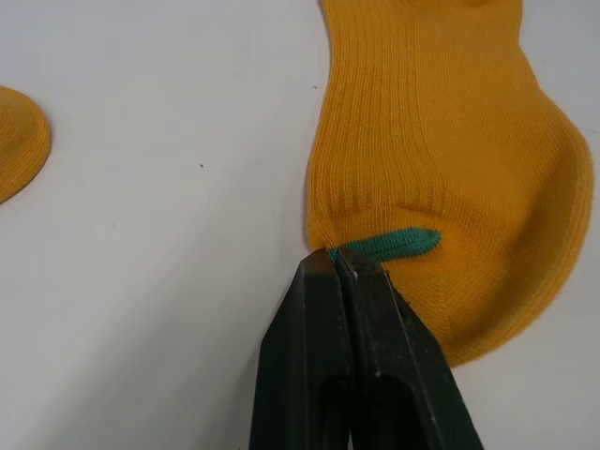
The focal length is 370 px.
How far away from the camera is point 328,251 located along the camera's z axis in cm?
9.6

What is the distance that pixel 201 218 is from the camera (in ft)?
0.347

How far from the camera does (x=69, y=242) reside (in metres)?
0.101

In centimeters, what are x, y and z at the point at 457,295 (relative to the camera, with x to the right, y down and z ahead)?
(3.9, 1.8, 9.2)

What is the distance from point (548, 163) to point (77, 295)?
0.447ft

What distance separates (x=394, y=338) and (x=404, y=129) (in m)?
0.080

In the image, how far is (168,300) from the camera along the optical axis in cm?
9.3

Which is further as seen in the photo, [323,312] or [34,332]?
[34,332]

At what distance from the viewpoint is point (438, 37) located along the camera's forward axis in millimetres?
149

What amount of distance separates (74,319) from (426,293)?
0.285ft

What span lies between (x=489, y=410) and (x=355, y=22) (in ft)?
0.468

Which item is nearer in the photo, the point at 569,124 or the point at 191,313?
the point at 191,313

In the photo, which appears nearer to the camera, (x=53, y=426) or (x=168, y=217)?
(x=53, y=426)

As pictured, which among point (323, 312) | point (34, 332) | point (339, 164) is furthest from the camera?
point (339, 164)

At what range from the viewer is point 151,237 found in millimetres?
102

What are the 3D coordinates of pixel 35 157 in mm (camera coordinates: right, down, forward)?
(-83, -21, 114)

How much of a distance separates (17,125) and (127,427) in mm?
98

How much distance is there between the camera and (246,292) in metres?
0.095

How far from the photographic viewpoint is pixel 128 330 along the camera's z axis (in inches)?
3.51

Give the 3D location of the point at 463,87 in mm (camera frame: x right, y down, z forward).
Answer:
(59, -50, 134)

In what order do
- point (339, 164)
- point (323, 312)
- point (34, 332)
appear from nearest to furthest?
point (323, 312)
point (34, 332)
point (339, 164)

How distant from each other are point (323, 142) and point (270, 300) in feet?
0.174

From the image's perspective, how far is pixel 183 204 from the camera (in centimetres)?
10.8
